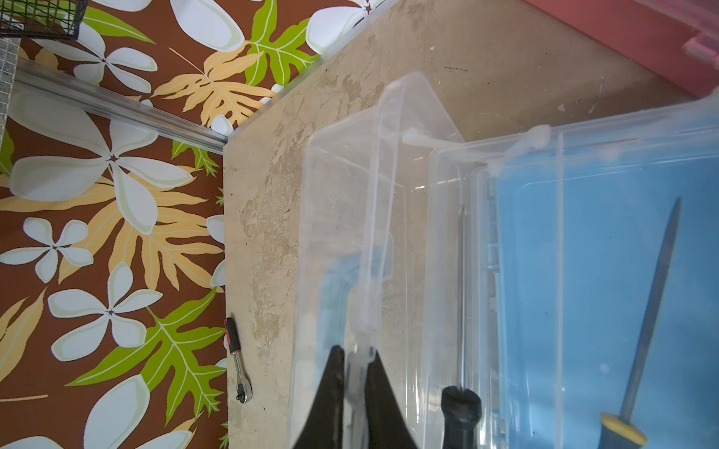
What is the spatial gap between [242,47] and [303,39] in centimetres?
10.9

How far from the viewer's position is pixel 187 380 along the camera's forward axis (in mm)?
511

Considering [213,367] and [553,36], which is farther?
[213,367]

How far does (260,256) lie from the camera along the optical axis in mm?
497

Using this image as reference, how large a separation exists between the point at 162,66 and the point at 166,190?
23.6 cm

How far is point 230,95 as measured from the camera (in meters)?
0.548

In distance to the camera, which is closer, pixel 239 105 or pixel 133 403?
pixel 133 403

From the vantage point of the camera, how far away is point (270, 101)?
0.551 m

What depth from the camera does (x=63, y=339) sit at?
39.4 centimetres

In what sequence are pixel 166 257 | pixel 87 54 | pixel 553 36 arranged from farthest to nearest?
pixel 166 257, pixel 87 54, pixel 553 36

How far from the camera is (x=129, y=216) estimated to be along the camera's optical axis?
49.6 cm

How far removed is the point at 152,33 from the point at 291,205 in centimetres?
33.6

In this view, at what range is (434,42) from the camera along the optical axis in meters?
0.322

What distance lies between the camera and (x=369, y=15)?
0.395m

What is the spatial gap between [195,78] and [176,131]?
158mm

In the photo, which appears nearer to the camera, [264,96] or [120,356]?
[120,356]

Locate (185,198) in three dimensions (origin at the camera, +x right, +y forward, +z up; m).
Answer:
(-0.402, 0.592, 0.050)

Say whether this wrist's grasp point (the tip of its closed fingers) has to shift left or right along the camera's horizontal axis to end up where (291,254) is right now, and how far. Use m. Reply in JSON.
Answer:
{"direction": "left", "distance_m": 0.116}

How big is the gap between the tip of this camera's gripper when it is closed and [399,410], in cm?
3.2

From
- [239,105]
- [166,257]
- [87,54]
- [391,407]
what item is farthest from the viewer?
[239,105]

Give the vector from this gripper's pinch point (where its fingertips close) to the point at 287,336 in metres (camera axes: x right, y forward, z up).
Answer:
(-0.119, 0.335, -0.134)

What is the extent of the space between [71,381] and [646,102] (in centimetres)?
77.8

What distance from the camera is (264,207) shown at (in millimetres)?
506

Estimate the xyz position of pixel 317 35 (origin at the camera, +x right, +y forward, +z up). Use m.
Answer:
(-0.069, 0.446, 0.309)

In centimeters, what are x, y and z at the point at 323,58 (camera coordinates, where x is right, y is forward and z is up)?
(-5.9, 45.4, 27.5)

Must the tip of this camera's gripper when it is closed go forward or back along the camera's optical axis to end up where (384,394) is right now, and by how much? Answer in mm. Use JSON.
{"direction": "back", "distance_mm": 25}

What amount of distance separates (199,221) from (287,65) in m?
0.391
